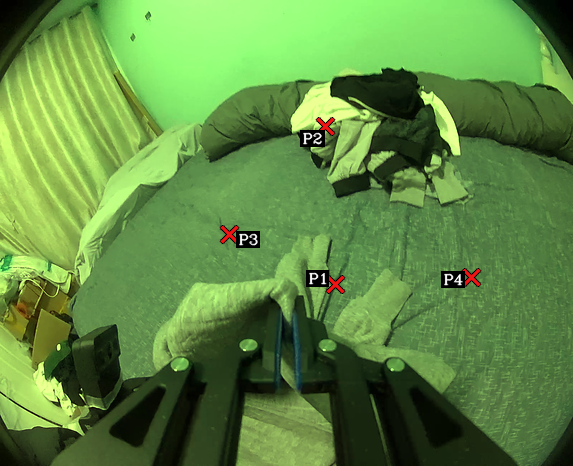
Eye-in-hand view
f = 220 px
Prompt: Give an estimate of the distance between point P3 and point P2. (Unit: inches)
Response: 14.4 inches

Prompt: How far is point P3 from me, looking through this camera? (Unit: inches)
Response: 21.1 inches

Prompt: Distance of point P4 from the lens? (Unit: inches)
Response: 10.3 inches

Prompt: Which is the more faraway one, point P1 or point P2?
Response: point P2

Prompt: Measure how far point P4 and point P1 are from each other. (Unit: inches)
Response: 9.4 inches

